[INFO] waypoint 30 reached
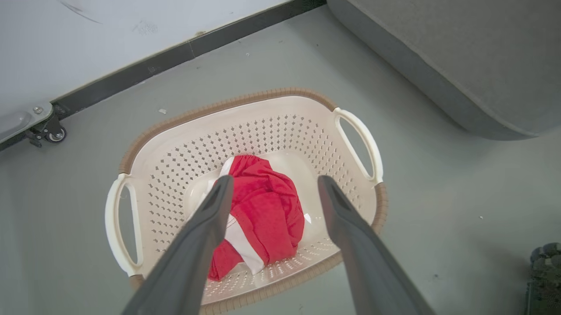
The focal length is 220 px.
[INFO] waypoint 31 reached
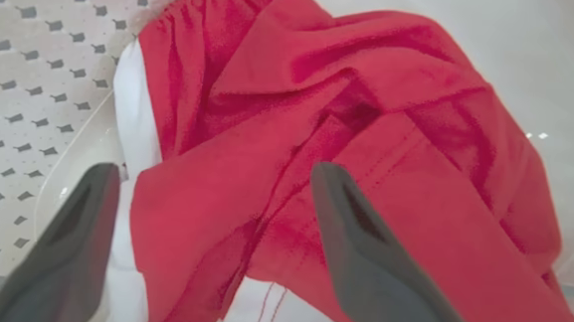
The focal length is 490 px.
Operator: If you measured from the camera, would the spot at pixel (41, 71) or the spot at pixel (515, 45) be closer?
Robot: the spot at pixel (41, 71)
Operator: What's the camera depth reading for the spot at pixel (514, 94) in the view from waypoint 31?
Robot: 20.4 cm
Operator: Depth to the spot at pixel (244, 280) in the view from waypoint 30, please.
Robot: 27.3 cm
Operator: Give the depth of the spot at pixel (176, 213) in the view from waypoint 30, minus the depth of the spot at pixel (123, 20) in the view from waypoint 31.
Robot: 16.4 cm
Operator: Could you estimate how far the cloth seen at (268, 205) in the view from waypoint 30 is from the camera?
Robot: 33.4 cm
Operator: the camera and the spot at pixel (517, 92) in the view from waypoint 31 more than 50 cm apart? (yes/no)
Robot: no
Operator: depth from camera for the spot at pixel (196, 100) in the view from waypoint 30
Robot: 48.3 cm
